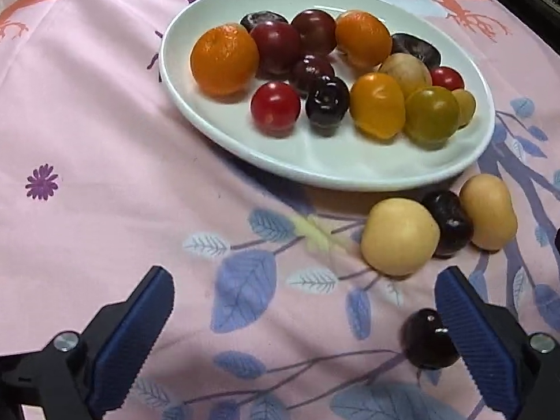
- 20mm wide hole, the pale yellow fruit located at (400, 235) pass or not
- no
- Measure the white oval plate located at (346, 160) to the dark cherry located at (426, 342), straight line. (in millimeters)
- around 118mm
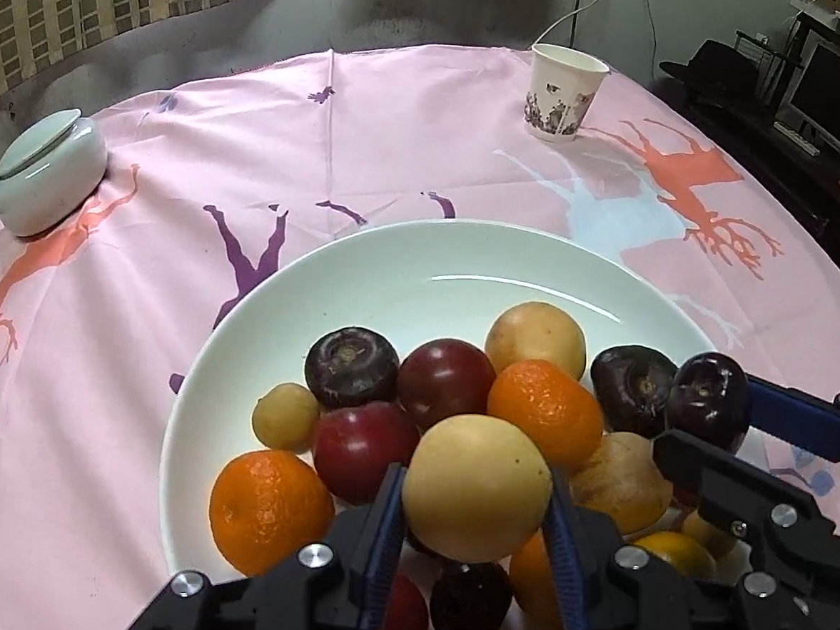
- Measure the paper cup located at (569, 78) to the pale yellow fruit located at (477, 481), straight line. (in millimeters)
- around 351mm
